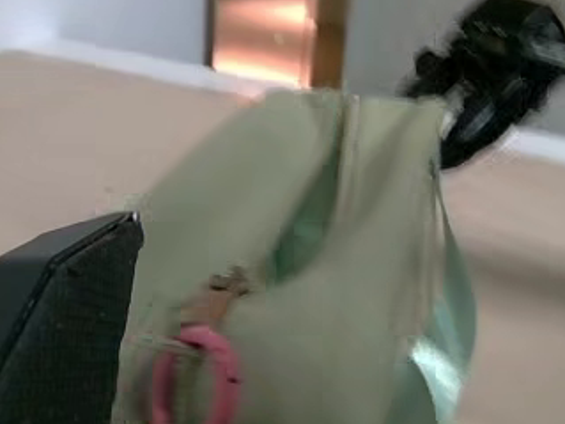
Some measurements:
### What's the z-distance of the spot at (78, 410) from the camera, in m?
Estimated at 0.079 m.

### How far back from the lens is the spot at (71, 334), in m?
0.078 m or so.

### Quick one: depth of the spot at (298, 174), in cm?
Approximately 23.3 cm.

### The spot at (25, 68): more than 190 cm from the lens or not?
no

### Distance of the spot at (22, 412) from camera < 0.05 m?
no

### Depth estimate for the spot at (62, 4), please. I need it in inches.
It's 37.8 in away.

